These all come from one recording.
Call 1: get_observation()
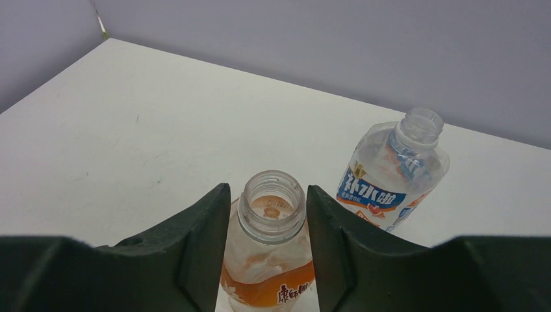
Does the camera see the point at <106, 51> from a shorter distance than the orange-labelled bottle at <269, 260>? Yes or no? no
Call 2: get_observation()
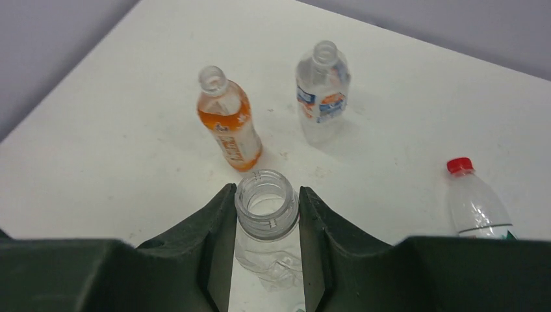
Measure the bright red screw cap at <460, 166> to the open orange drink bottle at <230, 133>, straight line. 33.8 cm
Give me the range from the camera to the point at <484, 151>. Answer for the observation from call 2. 45.9 cm
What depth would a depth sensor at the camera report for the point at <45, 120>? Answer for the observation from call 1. 42.6 cm
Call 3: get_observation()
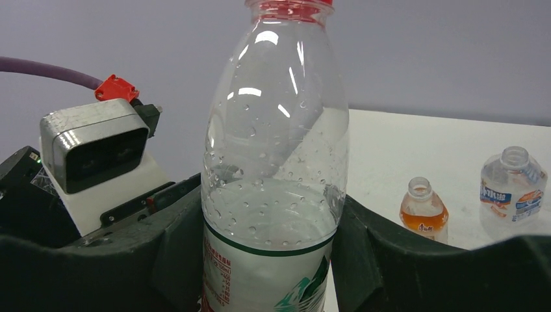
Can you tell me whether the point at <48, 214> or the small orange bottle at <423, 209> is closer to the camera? the point at <48, 214>
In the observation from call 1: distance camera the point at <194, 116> 46.1 cm
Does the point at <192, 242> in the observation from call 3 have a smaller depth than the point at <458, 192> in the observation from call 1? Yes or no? yes
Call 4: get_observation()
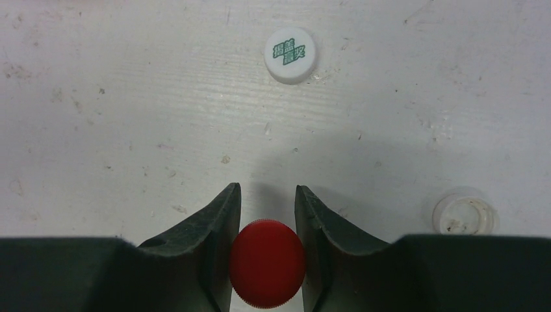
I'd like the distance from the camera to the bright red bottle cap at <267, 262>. 10.0 cm
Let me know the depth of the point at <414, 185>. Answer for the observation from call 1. 21.2 cm
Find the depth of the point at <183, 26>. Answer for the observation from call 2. 63.7 cm
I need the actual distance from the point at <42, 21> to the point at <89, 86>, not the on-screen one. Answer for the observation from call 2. 13.7 cm
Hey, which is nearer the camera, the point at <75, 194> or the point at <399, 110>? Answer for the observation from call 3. the point at <75, 194>
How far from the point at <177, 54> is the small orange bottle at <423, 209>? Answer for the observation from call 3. 53.7 cm
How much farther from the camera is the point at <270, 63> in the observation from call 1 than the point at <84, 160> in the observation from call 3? 39.4 cm
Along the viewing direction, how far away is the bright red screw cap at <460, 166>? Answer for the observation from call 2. 41.4 cm
